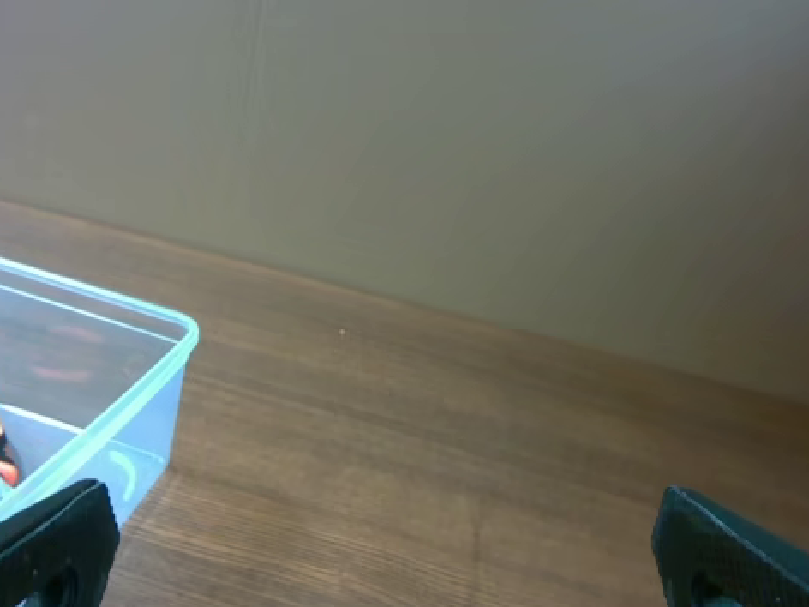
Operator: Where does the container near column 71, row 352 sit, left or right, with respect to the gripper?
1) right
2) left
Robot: 2)
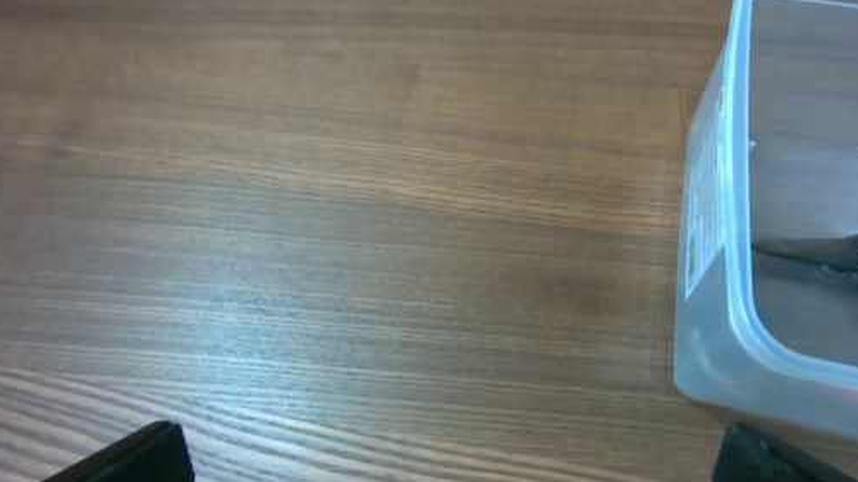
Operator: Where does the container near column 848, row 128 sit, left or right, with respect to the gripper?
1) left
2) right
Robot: 2)
